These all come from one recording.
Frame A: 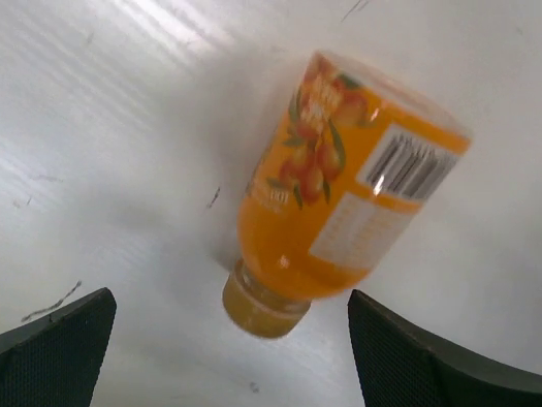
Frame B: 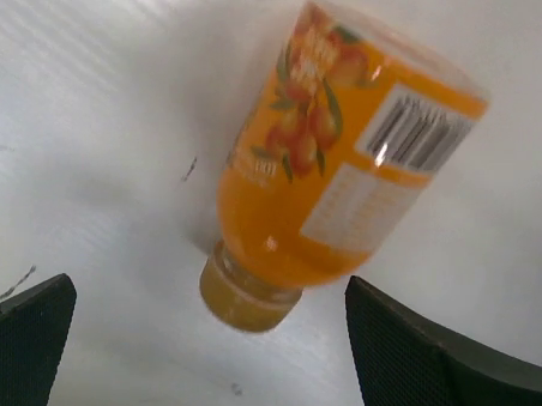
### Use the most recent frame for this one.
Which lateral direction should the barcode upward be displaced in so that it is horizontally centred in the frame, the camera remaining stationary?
left

